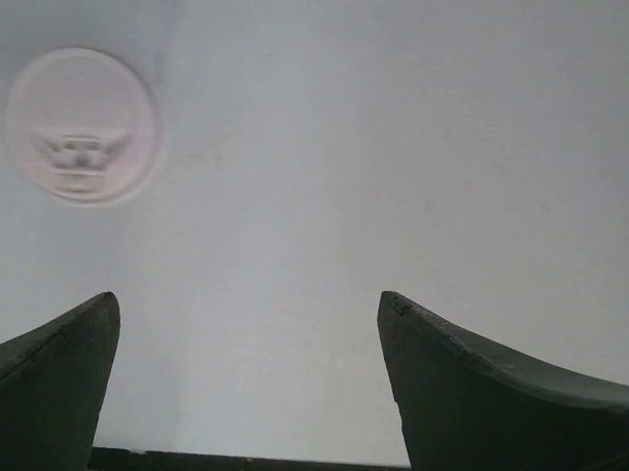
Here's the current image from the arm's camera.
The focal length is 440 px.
Left/right offset of the white lid with respect to the end effector?
The lateral move that lines the hand up with the white lid is 3.5 inches left.
Along the approach direction, how far is the white lid past the fingertips?
The white lid lies ahead of the gripper tips, along the gripper axis, by 4.8 inches.
